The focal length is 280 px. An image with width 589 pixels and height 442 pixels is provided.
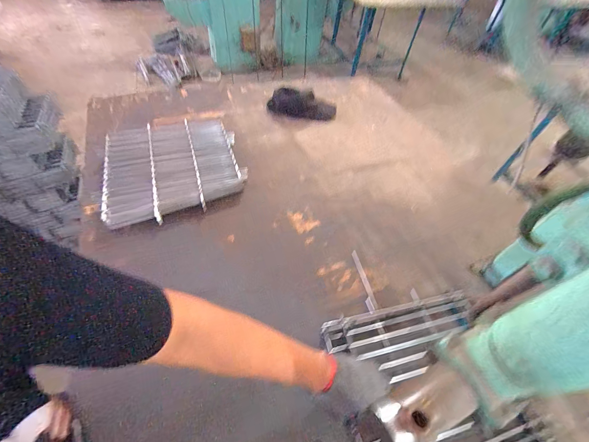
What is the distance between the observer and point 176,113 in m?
0.98

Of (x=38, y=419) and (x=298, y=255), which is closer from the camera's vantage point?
(x=38, y=419)

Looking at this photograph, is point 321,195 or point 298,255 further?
point 321,195

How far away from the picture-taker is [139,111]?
0.96 metres

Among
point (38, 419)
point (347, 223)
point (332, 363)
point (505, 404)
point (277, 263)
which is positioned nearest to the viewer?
point (38, 419)

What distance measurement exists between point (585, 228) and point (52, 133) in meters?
1.54

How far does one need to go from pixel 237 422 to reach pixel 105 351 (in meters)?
0.33

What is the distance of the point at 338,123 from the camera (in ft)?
3.50

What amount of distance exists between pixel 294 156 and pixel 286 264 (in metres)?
0.41

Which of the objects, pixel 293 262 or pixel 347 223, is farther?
pixel 347 223

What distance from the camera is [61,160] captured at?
117.3 cm

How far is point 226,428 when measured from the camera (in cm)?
48.6

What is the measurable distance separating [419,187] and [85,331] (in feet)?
2.94

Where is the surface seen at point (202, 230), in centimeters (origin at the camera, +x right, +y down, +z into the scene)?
(-23.7, 2.4, 71.0)

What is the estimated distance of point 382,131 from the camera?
106.9cm

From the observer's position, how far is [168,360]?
332 millimetres

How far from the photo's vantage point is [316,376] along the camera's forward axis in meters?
0.43

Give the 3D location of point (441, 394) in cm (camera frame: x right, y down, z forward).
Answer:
(17.7, 20.8, 33.2)

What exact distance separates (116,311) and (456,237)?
2.737 ft

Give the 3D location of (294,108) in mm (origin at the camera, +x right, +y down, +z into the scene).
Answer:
(-1, -431, 1056)

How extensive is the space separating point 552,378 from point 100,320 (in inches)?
16.90

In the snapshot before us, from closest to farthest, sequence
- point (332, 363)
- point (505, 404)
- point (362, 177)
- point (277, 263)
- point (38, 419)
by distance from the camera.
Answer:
point (38, 419), point (505, 404), point (332, 363), point (277, 263), point (362, 177)

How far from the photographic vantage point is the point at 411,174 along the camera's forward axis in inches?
36.21
